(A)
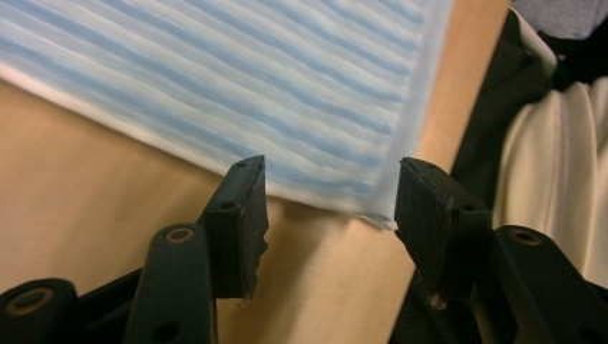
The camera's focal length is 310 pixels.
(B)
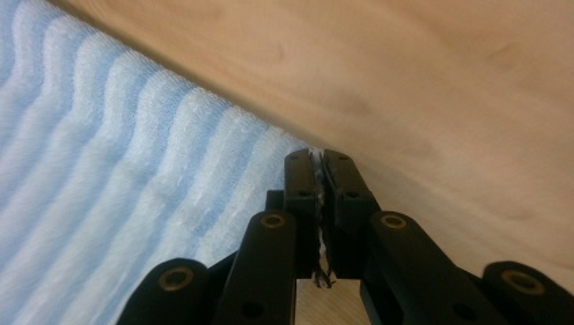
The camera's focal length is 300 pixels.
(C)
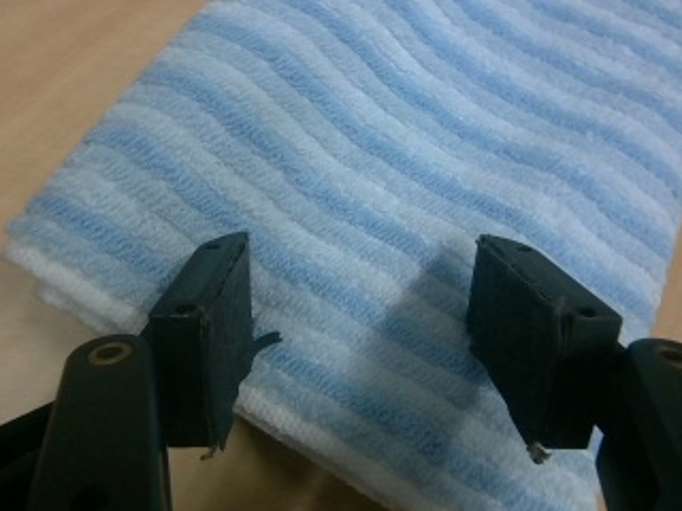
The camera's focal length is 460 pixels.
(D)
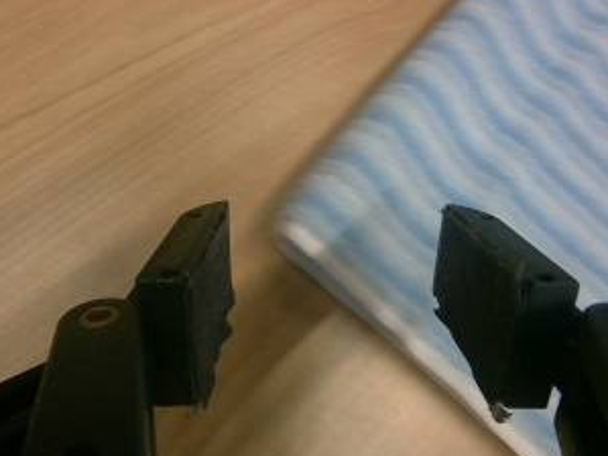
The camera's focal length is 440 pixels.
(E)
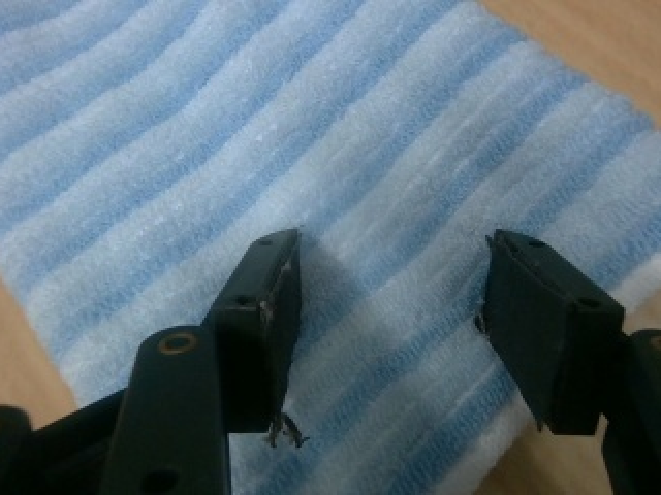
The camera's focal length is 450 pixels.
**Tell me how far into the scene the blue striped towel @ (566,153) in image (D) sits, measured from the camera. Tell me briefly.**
About 16.6 centimetres.

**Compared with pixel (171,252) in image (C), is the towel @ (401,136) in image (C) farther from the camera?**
yes

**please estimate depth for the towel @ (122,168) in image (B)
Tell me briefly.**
It's about 13.4 centimetres away.

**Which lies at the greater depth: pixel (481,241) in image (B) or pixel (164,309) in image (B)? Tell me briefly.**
Probably pixel (481,241) in image (B).

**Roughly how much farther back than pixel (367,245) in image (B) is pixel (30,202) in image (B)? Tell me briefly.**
Pixel (30,202) in image (B) is farther by 6.3 centimetres.

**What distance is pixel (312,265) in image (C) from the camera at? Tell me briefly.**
It's 10.0 centimetres away.

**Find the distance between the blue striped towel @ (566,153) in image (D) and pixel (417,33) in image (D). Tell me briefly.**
It comes to 7.3 centimetres.

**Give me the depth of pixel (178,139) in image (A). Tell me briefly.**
Somewhere near 13.2 centimetres.

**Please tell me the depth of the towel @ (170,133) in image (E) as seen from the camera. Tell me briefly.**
Somewhere near 12.5 centimetres.

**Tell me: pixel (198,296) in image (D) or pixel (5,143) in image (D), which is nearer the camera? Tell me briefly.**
pixel (198,296) in image (D)

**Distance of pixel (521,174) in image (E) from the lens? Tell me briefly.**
The depth is 9.8 centimetres.

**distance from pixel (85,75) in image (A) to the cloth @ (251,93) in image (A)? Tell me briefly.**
roughly 6.9 centimetres

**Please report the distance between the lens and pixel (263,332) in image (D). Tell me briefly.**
Somewhere near 13.8 centimetres.

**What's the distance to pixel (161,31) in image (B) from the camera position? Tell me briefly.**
The depth is 15.7 centimetres.

